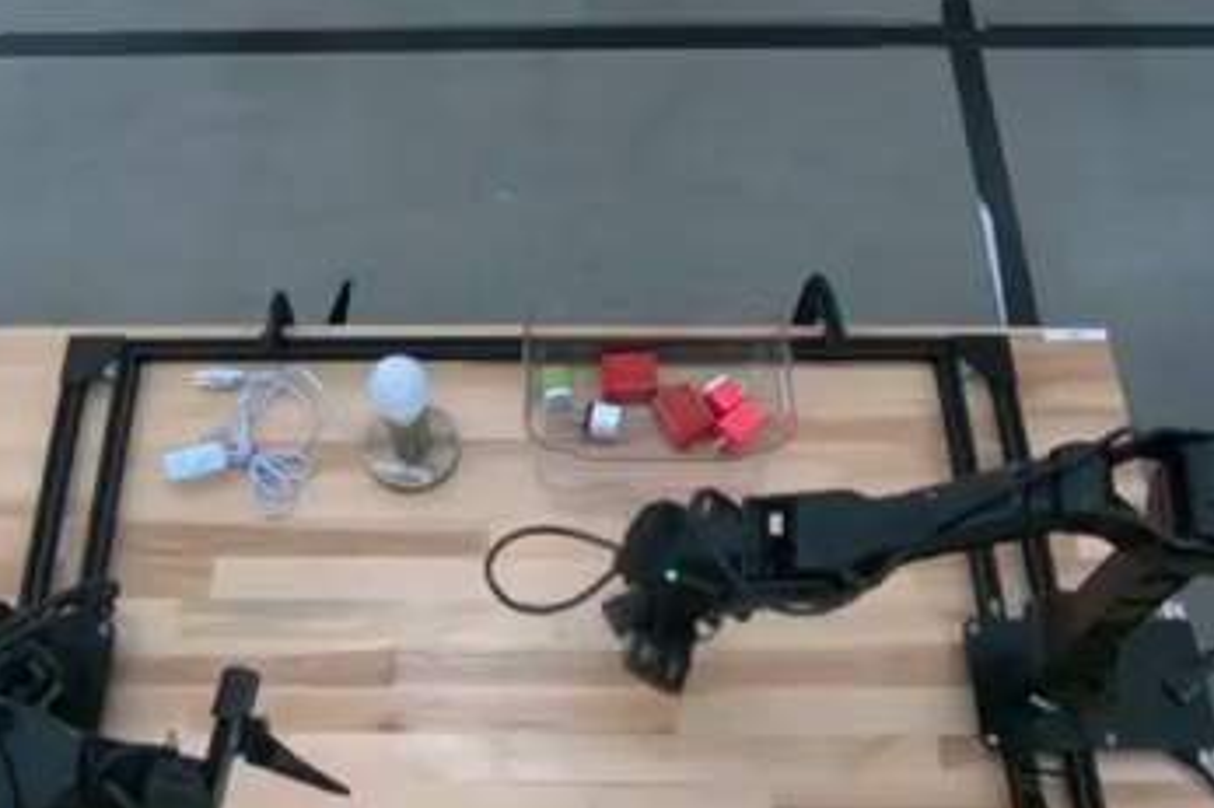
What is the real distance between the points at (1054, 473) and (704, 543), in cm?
24.0
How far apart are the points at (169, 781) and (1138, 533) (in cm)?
59.3
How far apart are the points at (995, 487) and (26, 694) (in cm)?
62.0
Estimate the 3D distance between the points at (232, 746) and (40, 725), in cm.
12.9
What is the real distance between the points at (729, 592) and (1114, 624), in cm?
28.4
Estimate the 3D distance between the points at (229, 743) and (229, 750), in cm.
0.4
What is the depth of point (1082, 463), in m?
0.683
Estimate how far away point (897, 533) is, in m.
0.756
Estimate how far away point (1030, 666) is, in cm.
91.1
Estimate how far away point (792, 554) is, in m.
0.800
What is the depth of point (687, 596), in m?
0.926
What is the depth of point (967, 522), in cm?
72.3
